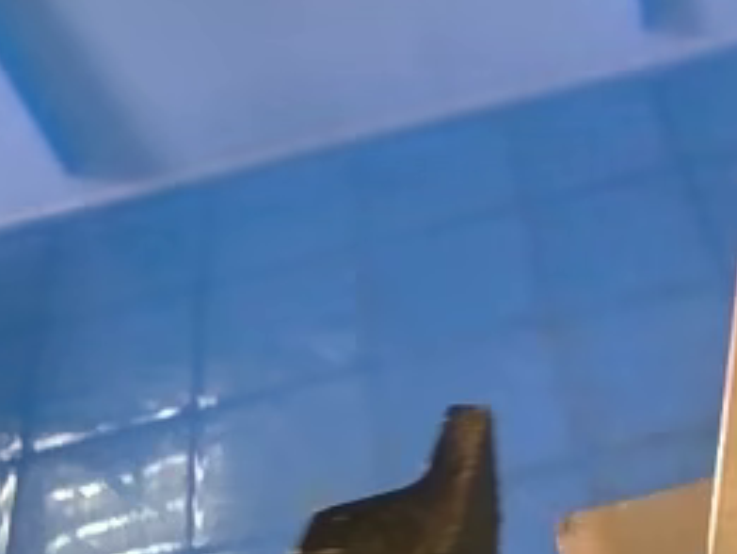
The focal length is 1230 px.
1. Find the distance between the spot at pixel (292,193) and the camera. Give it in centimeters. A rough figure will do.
29 cm.
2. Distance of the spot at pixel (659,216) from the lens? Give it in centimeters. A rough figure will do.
25 cm.
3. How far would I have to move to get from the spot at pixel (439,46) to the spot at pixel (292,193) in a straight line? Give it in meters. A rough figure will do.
0.05 m.
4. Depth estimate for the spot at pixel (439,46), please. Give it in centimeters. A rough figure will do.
28 cm.
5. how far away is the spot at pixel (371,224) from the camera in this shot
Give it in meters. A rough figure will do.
0.27 m.
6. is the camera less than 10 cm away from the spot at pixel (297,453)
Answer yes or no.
No.
